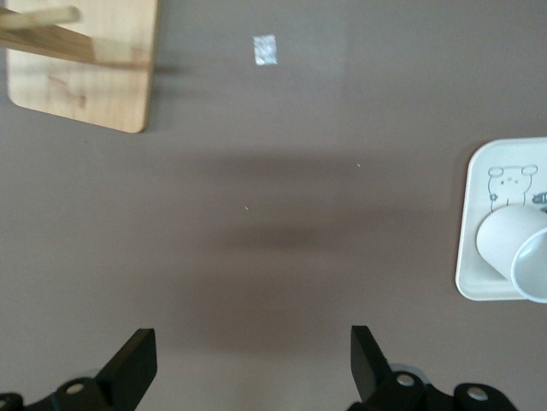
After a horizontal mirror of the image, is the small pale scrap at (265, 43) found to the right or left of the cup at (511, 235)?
Right.
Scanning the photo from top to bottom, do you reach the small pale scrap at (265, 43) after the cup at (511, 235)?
No.
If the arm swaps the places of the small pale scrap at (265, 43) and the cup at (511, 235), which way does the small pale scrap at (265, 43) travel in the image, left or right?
Right.
